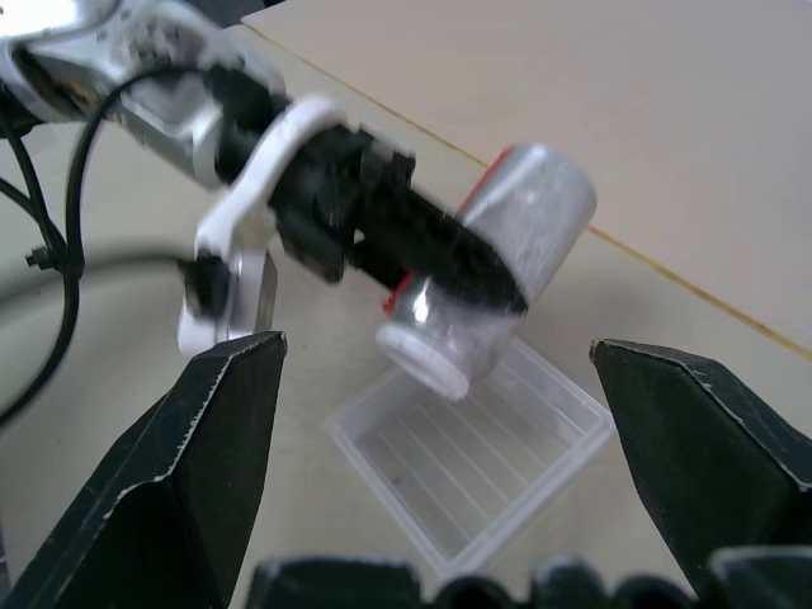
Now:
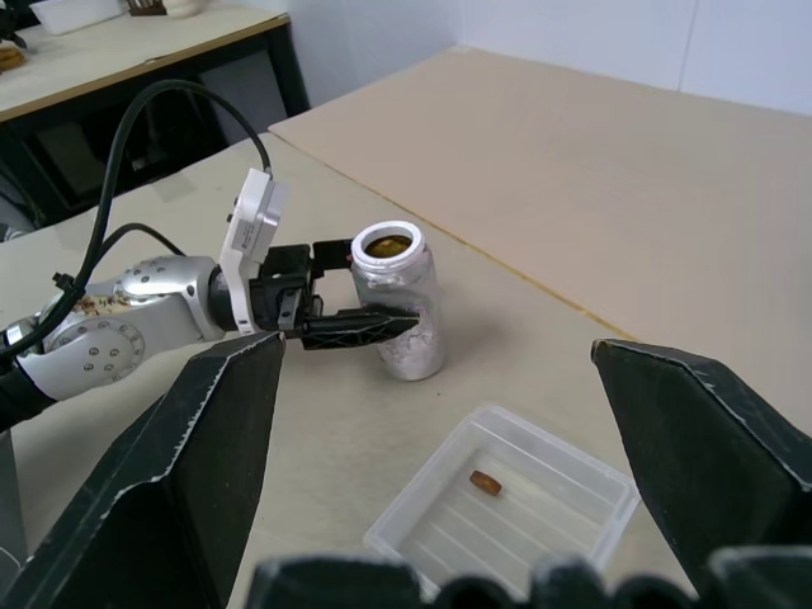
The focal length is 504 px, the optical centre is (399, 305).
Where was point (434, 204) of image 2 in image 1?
[422, 110]
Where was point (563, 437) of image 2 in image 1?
[544, 355]
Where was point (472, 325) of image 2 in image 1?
hidden
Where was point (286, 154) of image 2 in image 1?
[263, 50]
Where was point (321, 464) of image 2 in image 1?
[295, 378]
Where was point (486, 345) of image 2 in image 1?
hidden
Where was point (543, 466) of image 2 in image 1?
[521, 383]
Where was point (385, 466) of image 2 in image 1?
[360, 380]
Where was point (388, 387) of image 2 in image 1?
[366, 301]
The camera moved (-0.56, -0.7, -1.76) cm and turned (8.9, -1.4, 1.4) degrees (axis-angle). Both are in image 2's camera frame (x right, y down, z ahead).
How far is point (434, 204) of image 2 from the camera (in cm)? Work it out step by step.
Same point in image 1: (422, 110)
Lens distortion: small
Corrected for the turn = (422, 110) rotated by (-8.9, 1.4, -1.4) degrees = (429, 195)
Shift in y = 195 - 204 = -9 px, too small to triangulate
Estimated depth: about 53.4 cm
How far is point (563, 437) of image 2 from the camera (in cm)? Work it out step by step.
Same point in image 1: (544, 355)
Lens distortion: small
Corrected for the turn = (544, 355) rotated by (-8.9, 1.4, -1.4) degrees = (564, 433)
Shift in y = 433 - 437 = -4 px, too small to triangulate
Estimated depth: about 30.8 cm
